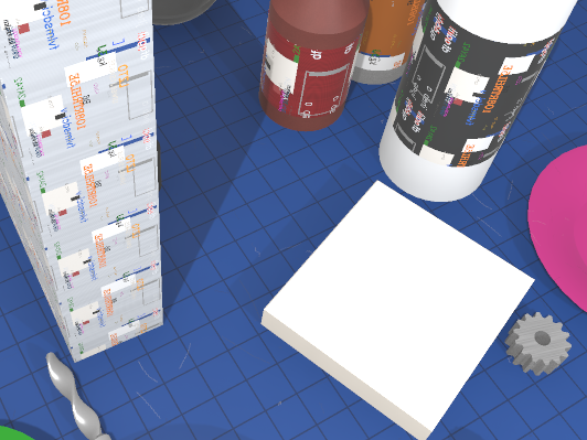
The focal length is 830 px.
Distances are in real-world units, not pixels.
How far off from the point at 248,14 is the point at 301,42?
0.475 ft

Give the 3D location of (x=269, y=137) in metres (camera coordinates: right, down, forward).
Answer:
(-0.017, -0.059, 0.589)

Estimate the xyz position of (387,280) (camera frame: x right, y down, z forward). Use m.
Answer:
(0.057, 0.037, 0.511)

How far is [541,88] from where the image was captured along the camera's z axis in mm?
645

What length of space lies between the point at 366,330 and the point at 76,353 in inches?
6.68

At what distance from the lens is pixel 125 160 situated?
349mm

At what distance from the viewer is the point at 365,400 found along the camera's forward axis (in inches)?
19.24

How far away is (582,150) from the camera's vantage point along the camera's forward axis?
59.5 cm

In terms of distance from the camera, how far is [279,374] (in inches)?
19.38

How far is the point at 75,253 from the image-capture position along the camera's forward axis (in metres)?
0.387

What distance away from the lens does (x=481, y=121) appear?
504mm

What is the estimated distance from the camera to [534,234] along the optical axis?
0.551m

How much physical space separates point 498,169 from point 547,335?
0.446ft

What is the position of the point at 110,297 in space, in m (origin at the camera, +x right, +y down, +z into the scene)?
(-0.098, 0.041, 0.439)

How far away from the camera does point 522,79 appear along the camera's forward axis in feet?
1.575
